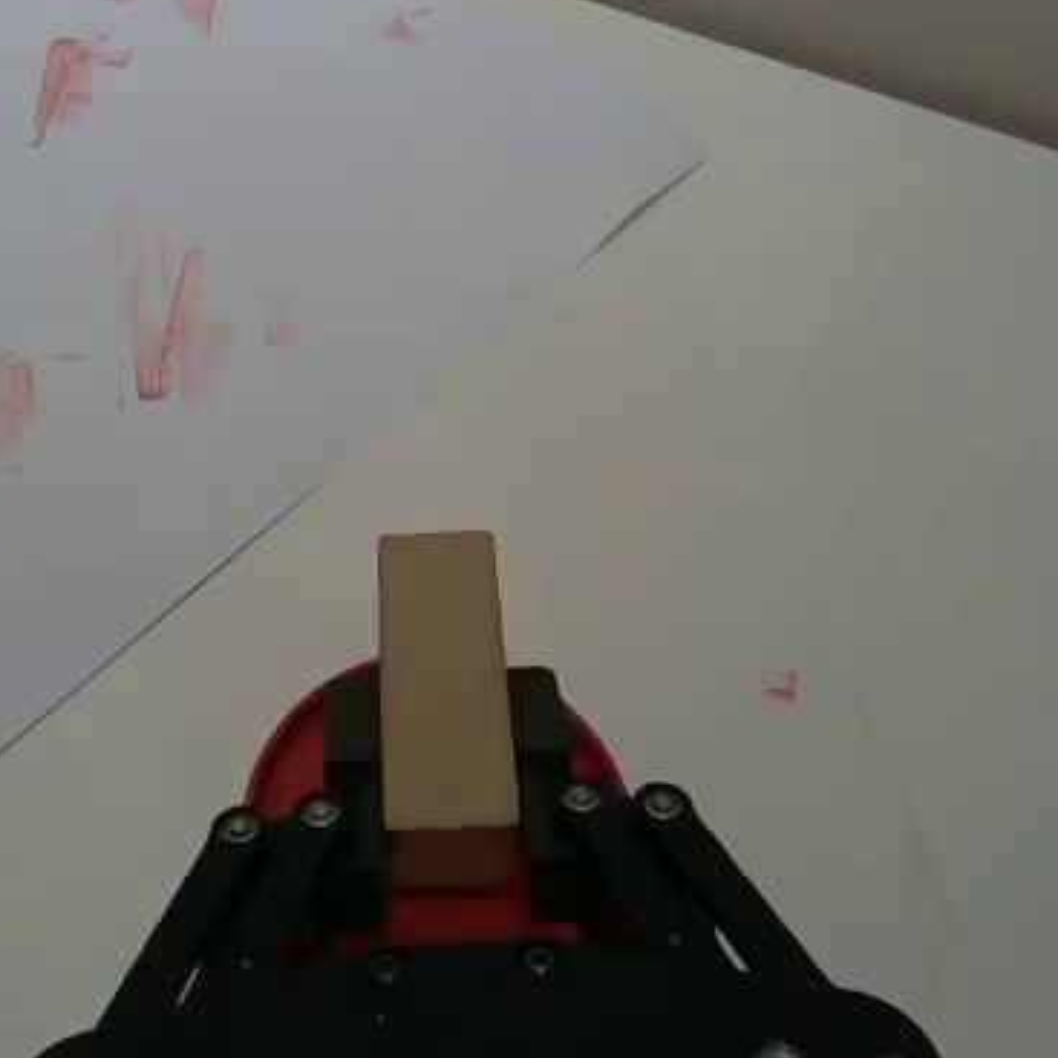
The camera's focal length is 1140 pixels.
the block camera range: 159 mm.
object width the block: 17 mm.
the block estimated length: 49 mm.
